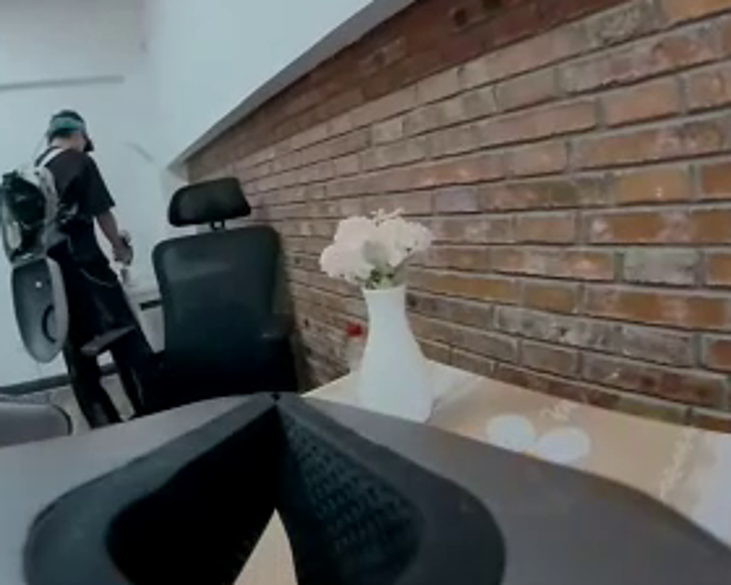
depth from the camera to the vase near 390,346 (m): 0.53
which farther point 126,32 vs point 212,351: point 126,32
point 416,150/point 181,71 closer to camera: point 416,150
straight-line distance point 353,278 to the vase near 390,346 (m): 0.10
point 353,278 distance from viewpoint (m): 0.52
